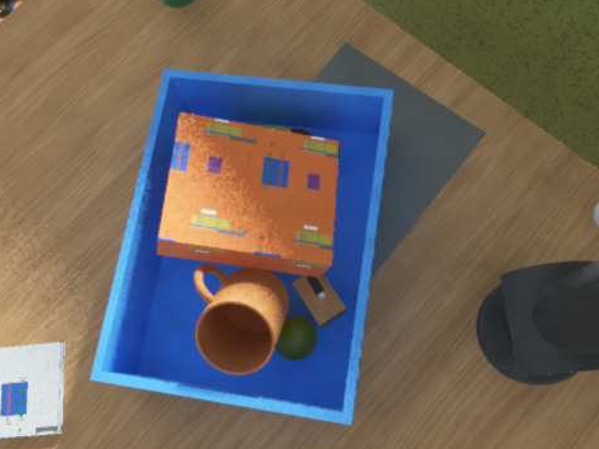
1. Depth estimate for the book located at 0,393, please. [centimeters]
approx. 80.7 cm
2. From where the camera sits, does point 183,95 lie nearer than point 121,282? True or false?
false
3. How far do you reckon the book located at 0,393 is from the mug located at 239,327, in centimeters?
approx. 34.0 cm
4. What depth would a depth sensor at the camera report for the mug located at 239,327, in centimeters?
approx. 76.5 cm
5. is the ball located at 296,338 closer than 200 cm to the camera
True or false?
true
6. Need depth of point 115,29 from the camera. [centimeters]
approx. 95.7 cm
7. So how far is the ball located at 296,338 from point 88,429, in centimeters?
approx. 30.8 cm
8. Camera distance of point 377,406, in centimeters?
approx. 76.8 cm
